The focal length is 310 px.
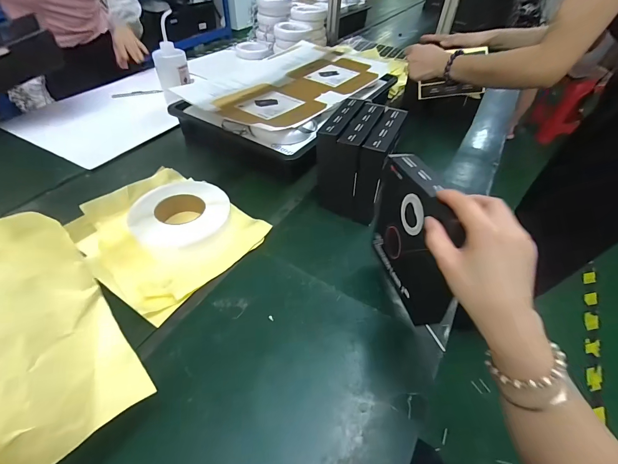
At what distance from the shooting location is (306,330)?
41.8cm

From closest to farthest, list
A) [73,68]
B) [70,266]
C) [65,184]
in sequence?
1. [70,266]
2. [65,184]
3. [73,68]

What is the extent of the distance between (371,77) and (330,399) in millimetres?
799

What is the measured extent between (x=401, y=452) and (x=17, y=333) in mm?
357

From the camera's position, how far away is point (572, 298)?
137.0 centimetres

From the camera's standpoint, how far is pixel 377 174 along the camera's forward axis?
1.572ft

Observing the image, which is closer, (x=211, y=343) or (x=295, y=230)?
(x=211, y=343)

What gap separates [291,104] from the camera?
0.69 metres

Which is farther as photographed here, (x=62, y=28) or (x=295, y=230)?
(x=62, y=28)

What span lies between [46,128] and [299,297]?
77.6cm

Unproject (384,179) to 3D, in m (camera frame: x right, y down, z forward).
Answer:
(0.117, -0.081, 0.480)

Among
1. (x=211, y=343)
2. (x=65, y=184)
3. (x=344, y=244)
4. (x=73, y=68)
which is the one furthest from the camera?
(x=73, y=68)

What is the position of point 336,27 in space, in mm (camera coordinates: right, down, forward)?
(114, -864, 1297)

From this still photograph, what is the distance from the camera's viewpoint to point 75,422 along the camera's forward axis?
240 millimetres

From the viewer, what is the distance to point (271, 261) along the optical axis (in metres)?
0.49

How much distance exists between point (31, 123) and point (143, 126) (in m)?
0.27

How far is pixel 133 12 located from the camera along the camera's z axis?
3.481ft

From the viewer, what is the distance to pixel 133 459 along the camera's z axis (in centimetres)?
31.3

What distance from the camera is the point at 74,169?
64.8 centimetres

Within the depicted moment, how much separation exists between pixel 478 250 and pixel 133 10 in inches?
53.20

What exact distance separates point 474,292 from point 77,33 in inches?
60.89

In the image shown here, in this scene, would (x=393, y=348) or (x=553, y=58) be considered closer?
(x=393, y=348)

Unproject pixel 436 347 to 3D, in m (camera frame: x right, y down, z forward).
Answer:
(0.170, 0.153, 0.408)
